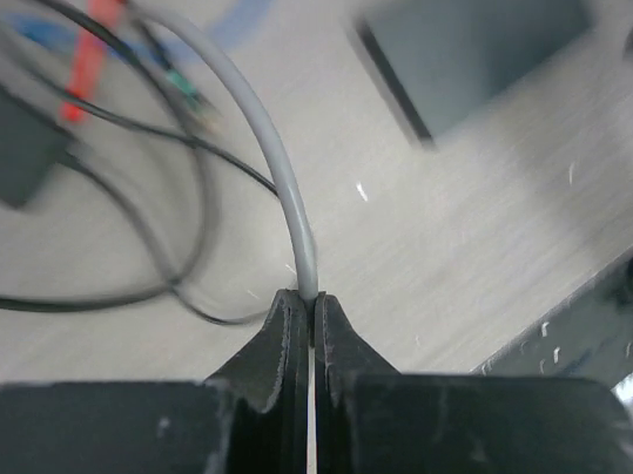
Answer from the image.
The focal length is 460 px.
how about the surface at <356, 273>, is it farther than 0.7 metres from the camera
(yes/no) no
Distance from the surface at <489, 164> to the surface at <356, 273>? 0.137 metres
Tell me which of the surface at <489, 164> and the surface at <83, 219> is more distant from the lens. the surface at <489, 164>
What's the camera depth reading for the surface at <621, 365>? 0.425 metres
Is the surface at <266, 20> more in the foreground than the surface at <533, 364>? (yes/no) yes
